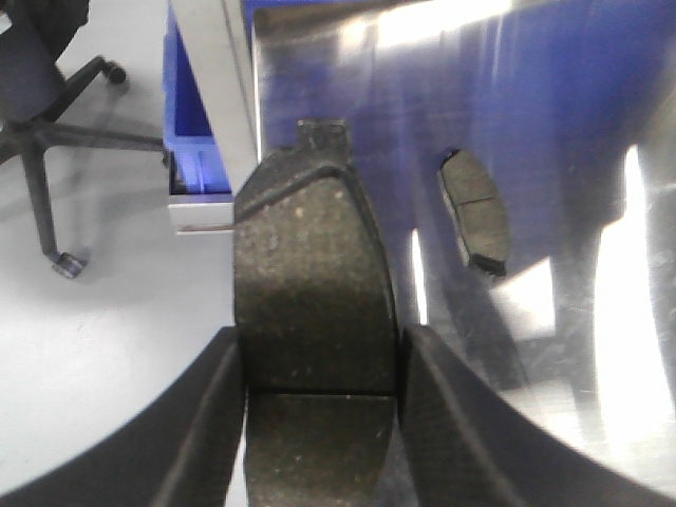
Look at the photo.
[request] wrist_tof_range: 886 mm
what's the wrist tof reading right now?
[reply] 886 mm
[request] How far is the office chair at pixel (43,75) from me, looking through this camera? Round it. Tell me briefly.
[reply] Somewhere near 90 centimetres.
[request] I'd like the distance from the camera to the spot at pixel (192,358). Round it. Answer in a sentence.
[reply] It's roughly 113 centimetres from the lens.
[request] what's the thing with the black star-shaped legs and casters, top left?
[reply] It's the base of an office chair.
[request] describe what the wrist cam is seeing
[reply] The gripper's two dark fingers reach in from the bottom, with a dark, elongated object with a narrow top end between or behind them. A smaller dark object rests to the right on a shiny surface with bright light reflections. A pale floor and part of a wheeled chair are visible on the left.
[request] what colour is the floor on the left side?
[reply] Light grey
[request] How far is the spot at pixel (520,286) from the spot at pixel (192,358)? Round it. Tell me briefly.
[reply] Approximately 90 centimetres.
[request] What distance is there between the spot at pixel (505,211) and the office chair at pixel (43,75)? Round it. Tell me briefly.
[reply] About 84 centimetres.
